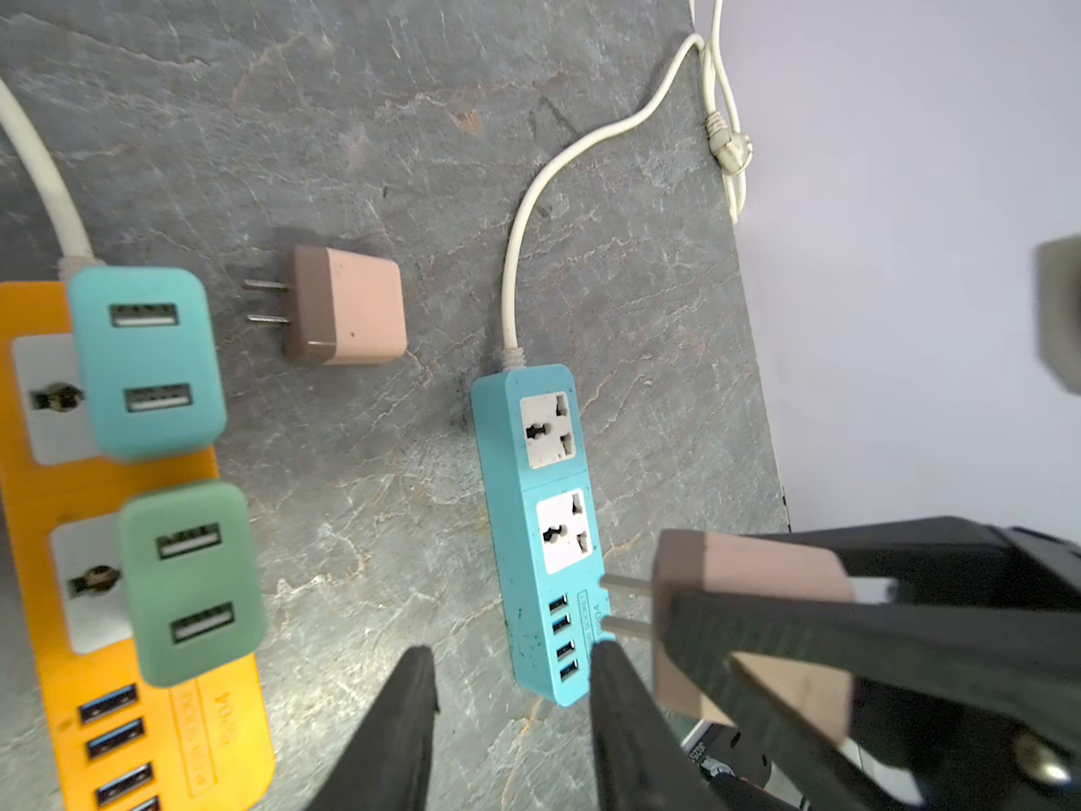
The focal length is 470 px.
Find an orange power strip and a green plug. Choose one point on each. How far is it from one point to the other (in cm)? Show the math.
Orange power strip: pixel (180, 760), depth ≈ 13.8 cm
Green plug: pixel (185, 533), depth ≈ 10.9 cm
Offset in the image plane ≈ 7.4 cm
Depth offset = 13.8 - 10.9 = 2.9 cm
Distance = √(offset in the image plane² + depth offset²) = √(7.4² + 2.9²) = 7.9 cm
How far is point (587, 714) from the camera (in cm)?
27.7
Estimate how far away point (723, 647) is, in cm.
11.1
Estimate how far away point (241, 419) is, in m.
0.185
